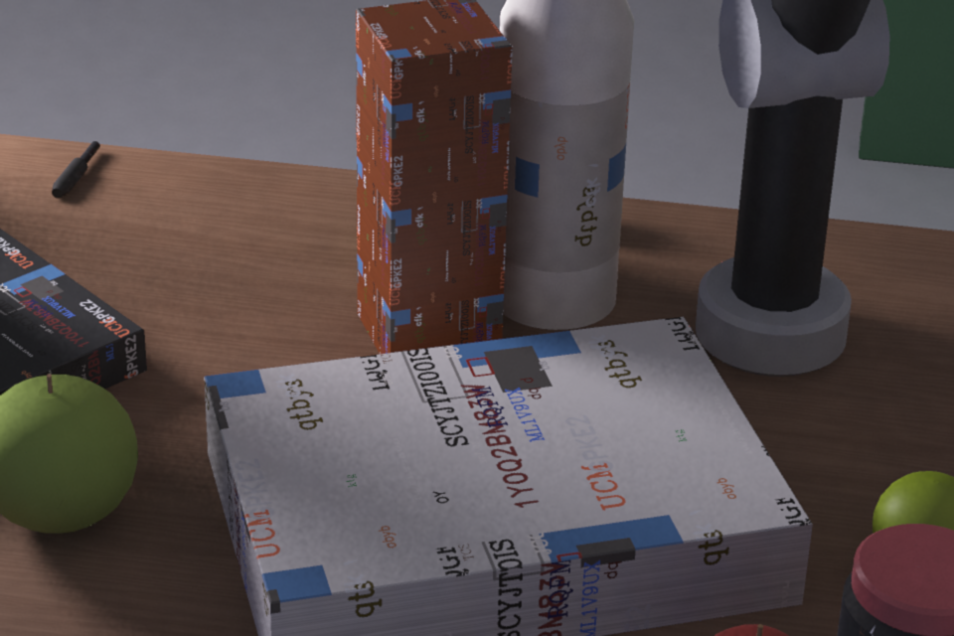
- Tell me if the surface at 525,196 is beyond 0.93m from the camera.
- yes
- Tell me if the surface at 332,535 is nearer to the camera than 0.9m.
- no
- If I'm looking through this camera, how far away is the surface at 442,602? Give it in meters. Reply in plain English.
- That's 1.11m.
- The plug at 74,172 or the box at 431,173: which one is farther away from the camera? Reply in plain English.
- The plug, it's more distant.
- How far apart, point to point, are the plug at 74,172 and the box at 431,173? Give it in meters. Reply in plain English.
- About 0.33m apart.
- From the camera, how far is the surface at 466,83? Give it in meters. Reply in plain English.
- Roughly 1.25m.
